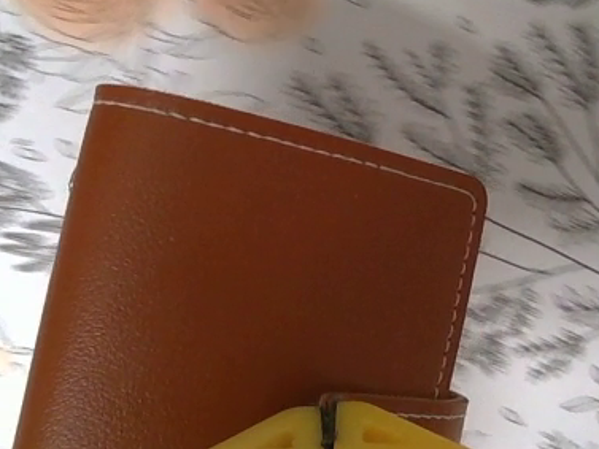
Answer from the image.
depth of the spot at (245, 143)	99 millimeters
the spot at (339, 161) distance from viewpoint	103 millimeters
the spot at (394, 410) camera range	106 millimeters
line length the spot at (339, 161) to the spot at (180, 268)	31 millimeters
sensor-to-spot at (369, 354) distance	106 millimeters
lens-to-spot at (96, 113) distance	100 millimeters
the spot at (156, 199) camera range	97 millimeters
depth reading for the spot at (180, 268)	98 millimeters
